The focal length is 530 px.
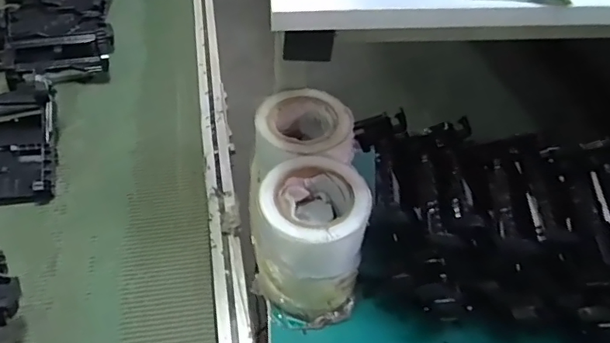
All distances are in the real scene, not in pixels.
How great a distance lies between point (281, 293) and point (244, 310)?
0.270ft

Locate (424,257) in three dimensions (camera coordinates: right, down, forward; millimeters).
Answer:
(120, 87, 569)

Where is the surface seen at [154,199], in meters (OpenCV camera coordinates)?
(-0.221, 0.040, 0.759)

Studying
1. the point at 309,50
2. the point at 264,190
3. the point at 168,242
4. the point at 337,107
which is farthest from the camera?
the point at 168,242

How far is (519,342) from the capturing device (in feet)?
2.06

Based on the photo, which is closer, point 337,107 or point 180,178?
point 337,107

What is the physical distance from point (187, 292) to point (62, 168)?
285mm

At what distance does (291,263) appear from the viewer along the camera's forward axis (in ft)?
1.88

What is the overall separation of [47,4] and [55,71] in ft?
0.63

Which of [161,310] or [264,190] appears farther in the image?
[161,310]

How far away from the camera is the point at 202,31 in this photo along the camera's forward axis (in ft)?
3.32

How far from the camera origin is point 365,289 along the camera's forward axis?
66.3cm

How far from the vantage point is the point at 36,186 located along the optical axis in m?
0.71

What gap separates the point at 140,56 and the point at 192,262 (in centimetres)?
45.2

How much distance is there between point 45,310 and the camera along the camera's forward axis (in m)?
0.64

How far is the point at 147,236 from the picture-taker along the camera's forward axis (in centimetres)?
71.6

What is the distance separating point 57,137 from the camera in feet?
2.69

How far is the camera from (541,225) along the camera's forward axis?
604mm

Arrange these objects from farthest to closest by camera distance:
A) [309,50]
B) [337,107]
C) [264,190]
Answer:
[337,107]
[264,190]
[309,50]

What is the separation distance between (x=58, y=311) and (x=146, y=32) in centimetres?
57.9

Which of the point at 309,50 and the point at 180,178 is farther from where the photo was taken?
the point at 180,178

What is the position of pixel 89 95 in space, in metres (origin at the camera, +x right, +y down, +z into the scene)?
(-0.374, -0.131, 0.886)

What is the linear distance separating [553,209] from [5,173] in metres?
0.70
